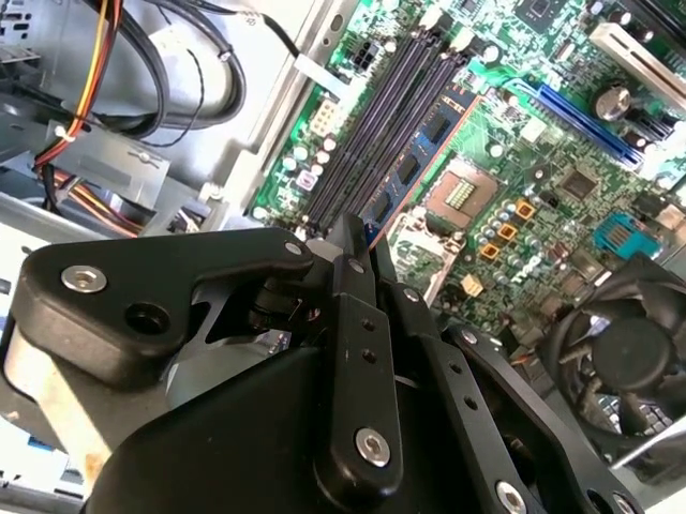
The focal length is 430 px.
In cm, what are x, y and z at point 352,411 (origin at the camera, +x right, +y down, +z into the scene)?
(0.2, 2.5, 6.7)

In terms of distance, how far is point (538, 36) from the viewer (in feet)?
0.785

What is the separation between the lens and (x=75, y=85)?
251mm

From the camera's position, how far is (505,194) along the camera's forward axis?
28.7cm

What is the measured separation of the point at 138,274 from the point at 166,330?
0.014 metres

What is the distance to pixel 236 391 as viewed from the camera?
0.070 m

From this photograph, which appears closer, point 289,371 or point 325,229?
point 289,371

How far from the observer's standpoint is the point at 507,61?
0.805ft

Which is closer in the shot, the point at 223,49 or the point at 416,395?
the point at 416,395

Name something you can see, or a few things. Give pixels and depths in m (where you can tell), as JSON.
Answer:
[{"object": "ram", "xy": [413, 171]}, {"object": "motherboard", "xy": [536, 182], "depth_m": 0.285}]

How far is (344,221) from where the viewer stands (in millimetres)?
153

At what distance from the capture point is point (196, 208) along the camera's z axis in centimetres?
27.5

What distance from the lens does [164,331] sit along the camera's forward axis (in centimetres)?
7.0

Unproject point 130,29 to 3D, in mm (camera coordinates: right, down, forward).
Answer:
(-106, -114, 211)

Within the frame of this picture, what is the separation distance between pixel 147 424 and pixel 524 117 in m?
0.271

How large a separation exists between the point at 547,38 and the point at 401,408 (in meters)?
0.244

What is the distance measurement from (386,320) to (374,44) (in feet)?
0.601
